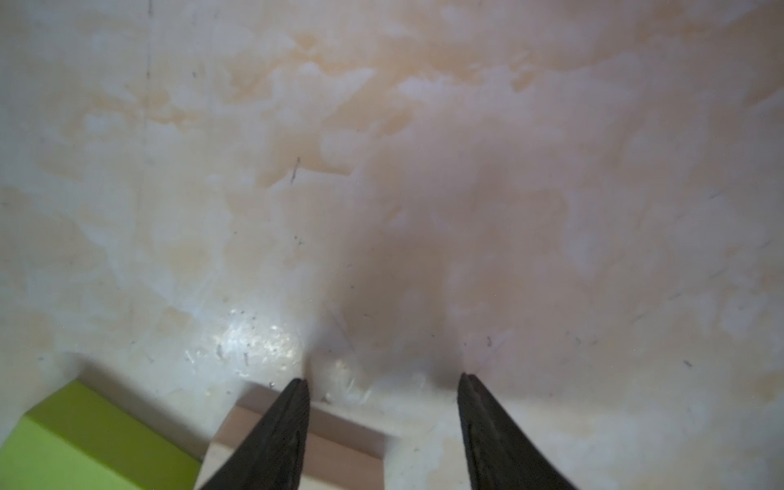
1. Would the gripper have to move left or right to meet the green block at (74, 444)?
left
